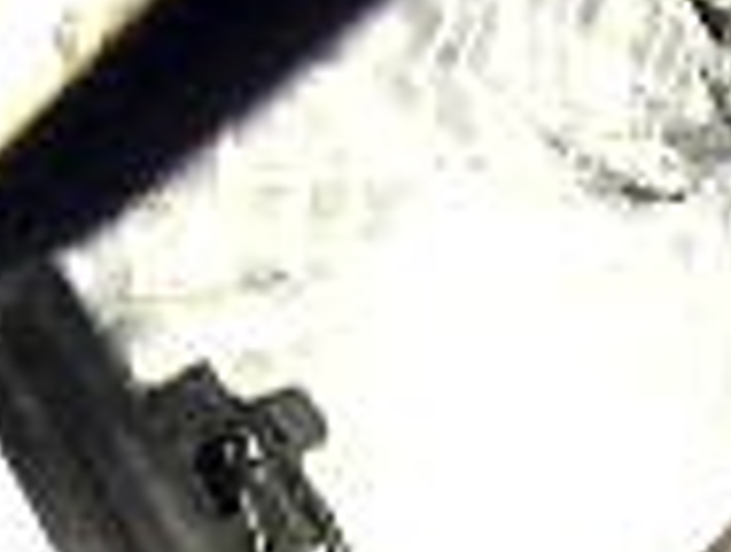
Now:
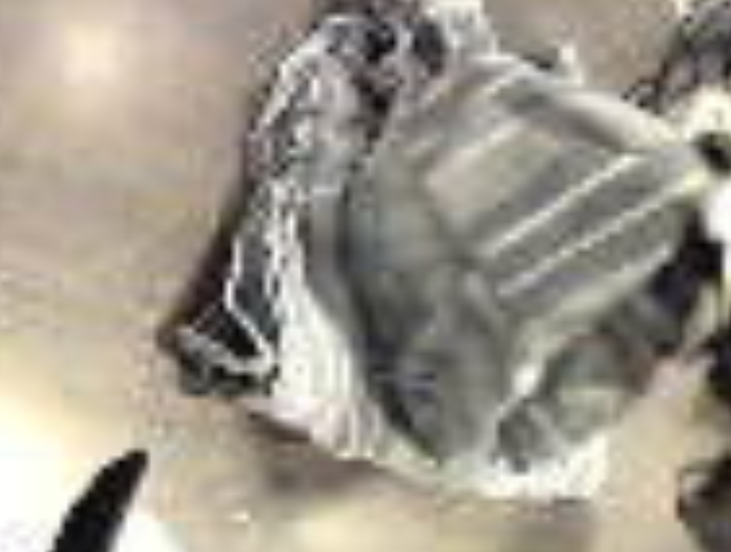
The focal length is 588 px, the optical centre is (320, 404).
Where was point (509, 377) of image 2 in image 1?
moved
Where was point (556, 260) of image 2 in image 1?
moved
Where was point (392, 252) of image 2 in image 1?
moved
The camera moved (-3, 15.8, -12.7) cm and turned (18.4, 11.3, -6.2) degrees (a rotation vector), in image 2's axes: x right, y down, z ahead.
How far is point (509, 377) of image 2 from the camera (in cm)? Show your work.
Match in image 1: it moved, so can't triangulate
Depth ≈ 22.3 cm
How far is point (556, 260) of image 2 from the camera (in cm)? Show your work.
Match in image 1: it moved, so can't triangulate
Depth ≈ 21.0 cm
